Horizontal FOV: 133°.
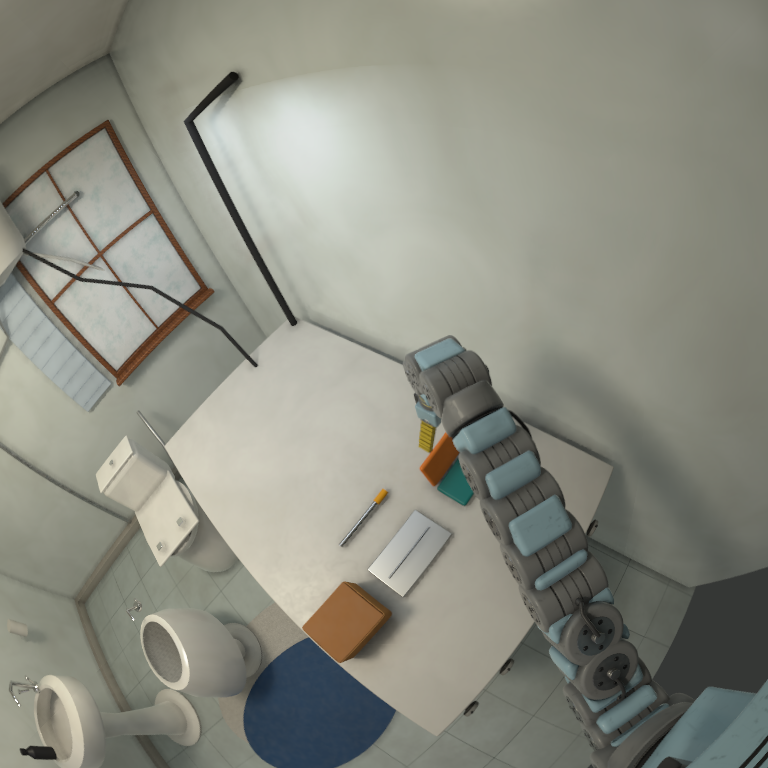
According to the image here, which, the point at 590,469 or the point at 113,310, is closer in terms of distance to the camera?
the point at 590,469

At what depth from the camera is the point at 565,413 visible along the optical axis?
0.88m

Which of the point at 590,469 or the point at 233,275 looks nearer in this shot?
the point at 590,469

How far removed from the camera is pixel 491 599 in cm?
68.9

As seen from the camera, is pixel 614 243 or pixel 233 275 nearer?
pixel 614 243

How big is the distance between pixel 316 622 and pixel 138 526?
231.6 cm

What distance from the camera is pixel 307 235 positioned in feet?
3.49

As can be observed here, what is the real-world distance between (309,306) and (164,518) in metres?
1.41

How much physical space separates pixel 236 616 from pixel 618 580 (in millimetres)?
2136

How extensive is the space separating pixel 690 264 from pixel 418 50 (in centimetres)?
59.4

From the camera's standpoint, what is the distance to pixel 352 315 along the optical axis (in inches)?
51.43

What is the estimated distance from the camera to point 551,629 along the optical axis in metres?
0.29

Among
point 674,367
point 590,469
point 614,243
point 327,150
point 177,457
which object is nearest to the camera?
point 614,243

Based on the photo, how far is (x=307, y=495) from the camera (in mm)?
993

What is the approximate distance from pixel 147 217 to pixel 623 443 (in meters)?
2.43

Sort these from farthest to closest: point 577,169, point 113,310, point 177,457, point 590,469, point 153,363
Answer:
point 153,363, point 113,310, point 177,457, point 590,469, point 577,169

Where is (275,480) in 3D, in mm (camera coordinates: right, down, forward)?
(-368, 327, 1052)

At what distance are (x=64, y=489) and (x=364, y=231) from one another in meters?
2.50

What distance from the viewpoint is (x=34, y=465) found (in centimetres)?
123.8

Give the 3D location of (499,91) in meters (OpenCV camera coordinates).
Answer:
(0.188, -0.477, 0.368)

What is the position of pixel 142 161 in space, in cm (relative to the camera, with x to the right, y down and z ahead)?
(-136.2, -125.5, 121.6)

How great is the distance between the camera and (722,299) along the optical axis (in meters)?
0.34

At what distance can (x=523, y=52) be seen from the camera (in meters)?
0.29
